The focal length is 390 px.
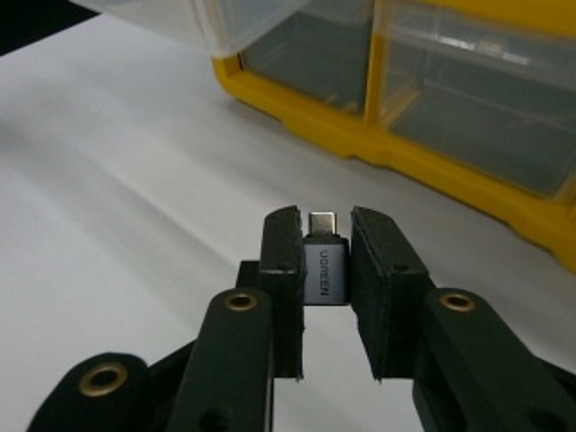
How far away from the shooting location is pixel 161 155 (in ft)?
0.93

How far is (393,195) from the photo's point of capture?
0.795 feet

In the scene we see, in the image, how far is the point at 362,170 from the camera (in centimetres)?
25.9

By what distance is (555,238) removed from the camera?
0.19 m

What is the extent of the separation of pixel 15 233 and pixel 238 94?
0.18 m

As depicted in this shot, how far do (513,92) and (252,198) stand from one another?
15.3cm

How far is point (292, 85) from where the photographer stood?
275mm

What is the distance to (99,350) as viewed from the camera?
0.633ft

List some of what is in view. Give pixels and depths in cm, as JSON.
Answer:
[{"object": "grey adapter", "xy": [323, 270], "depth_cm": 9.6}]

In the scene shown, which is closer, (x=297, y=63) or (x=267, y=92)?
(x=297, y=63)

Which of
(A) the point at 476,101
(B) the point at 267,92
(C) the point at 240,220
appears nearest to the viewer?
(A) the point at 476,101

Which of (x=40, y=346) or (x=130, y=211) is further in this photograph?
(x=130, y=211)

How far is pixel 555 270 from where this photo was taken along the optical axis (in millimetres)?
200

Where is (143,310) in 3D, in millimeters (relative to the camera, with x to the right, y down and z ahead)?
(-76, 50, 205)

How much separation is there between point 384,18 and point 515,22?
5.8cm

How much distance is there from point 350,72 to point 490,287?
143mm

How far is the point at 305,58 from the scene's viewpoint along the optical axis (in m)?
0.25

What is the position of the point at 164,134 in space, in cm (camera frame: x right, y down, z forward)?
(-9.5, -6.3, 30.1)
